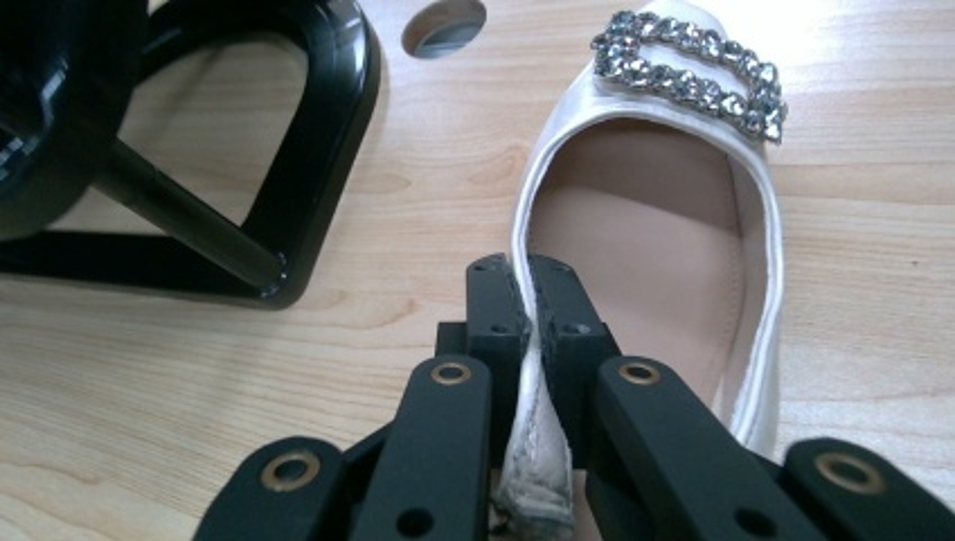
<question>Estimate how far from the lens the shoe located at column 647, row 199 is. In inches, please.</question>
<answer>About 6.4 in.</answer>
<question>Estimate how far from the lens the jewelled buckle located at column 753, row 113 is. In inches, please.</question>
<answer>About 4.6 in.</answer>
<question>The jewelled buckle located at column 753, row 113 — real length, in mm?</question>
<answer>About 49 mm.</answer>
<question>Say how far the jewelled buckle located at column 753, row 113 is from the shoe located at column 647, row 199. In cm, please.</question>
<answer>About 4.9 cm.</answer>
